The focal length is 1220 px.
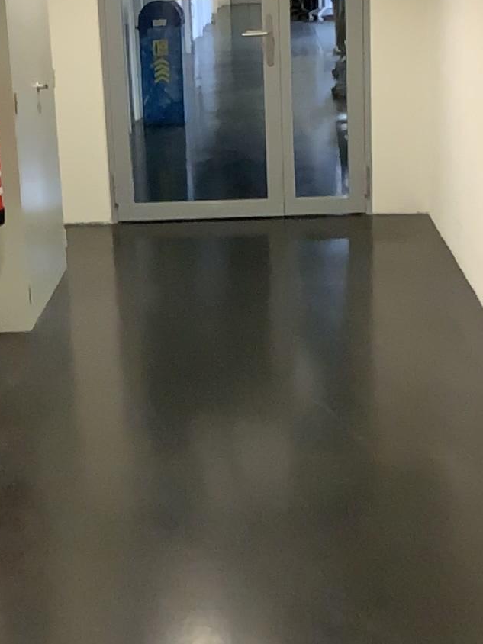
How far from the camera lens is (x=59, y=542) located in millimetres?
3302

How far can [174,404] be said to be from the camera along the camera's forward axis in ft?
13.9

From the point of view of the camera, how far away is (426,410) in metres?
4.10

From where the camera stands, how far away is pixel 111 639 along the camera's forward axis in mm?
2842

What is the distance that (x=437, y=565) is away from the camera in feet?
10.3

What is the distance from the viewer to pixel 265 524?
337 cm

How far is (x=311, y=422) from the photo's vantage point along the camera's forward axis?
405 centimetres
